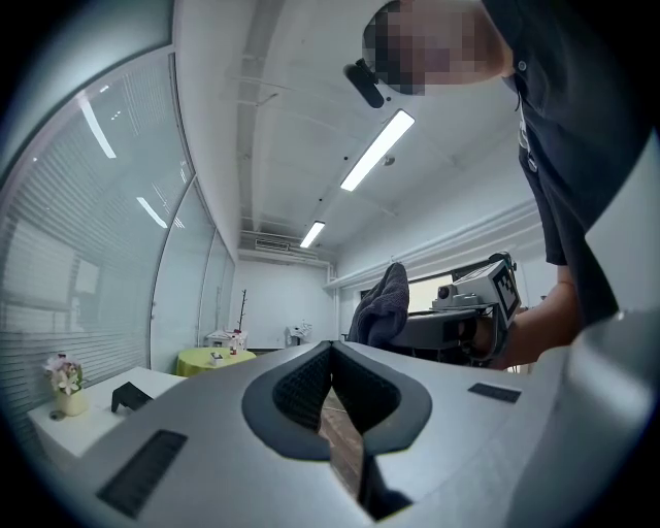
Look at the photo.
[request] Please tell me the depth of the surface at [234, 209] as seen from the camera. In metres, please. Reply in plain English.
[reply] The range from the camera to the surface at [234, 209] is 2.756 m.
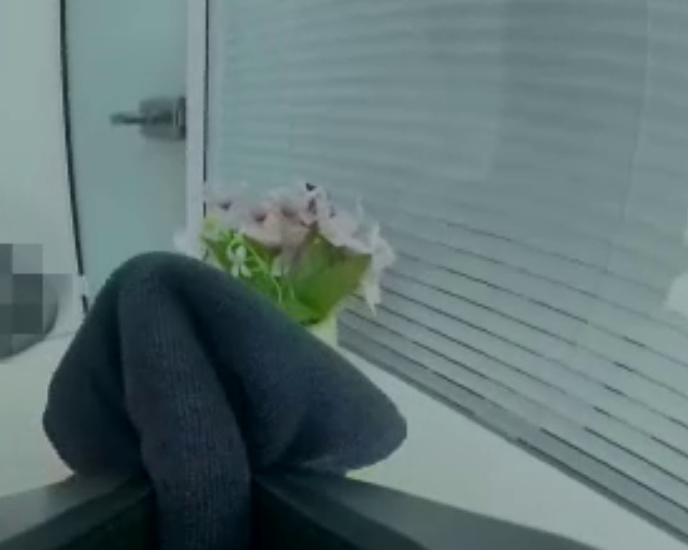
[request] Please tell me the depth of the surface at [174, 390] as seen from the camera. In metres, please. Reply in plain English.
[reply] The range from the camera to the surface at [174, 390] is 0.082 m.
